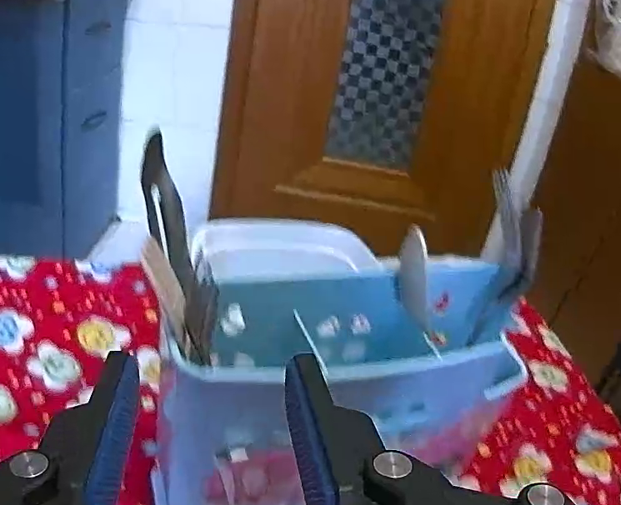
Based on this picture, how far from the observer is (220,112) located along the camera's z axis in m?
1.382

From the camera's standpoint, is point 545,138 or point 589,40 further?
point 545,138

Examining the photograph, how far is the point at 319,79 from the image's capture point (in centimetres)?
132.7

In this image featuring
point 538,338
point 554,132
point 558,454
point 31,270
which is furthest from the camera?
point 554,132

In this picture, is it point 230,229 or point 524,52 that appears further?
point 524,52

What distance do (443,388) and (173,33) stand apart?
131.0cm

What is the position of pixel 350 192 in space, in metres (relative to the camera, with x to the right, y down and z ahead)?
(0.119, -0.174, 1.498)

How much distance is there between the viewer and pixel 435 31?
1274 millimetres

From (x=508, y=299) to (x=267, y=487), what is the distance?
0.163m

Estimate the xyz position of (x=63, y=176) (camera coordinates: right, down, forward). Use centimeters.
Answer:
(-55.1, -17.2, 105.5)

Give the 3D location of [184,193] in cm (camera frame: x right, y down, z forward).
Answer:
(-38.0, -17.8, 152.3)

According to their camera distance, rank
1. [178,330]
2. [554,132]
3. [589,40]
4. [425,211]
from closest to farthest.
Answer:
[178,330] < [589,40] < [554,132] < [425,211]

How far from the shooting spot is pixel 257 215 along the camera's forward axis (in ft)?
5.000

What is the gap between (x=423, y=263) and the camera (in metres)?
0.231

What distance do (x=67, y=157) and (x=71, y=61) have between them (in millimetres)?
224

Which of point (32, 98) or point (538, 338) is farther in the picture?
point (32, 98)

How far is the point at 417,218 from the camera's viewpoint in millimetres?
1544

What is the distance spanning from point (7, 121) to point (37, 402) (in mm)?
653

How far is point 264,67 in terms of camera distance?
130.3 cm

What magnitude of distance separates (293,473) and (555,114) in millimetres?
1390

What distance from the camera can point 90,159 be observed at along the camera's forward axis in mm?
1209

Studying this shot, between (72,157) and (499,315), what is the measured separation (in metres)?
1.063

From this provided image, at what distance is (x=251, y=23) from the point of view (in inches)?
48.98
